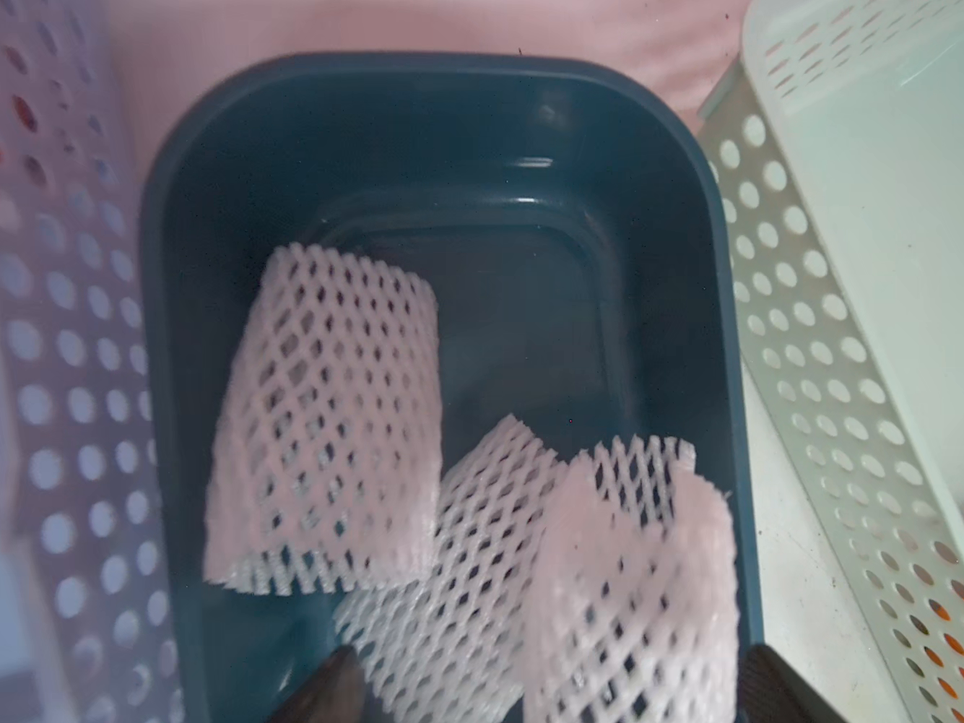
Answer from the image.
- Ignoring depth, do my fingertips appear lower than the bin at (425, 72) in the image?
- Yes.
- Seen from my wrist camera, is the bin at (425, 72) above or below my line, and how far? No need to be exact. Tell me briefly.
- 10 centimeters up in the wrist view.
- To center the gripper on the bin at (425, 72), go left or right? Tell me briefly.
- Hmm, left.
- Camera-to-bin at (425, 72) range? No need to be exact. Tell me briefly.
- It's 14 centimeters away.
